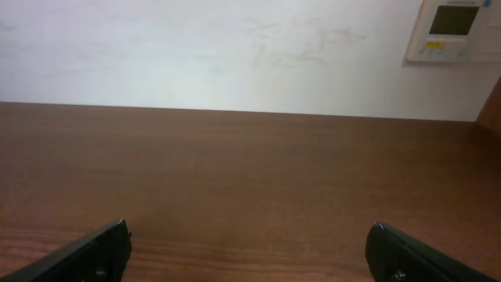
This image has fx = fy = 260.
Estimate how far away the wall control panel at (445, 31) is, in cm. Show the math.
Actual size ≈ 14.2 cm
Opposite edges: (414, 31), (481, 31)
Apparent size = 481 - 414 = 67 px
Distance = focal length × actual size / apparent size = 260 × 14.2 / 67 = 55.1 cm
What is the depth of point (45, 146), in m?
0.463
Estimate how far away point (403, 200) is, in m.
0.372
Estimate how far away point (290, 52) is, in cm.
56.5
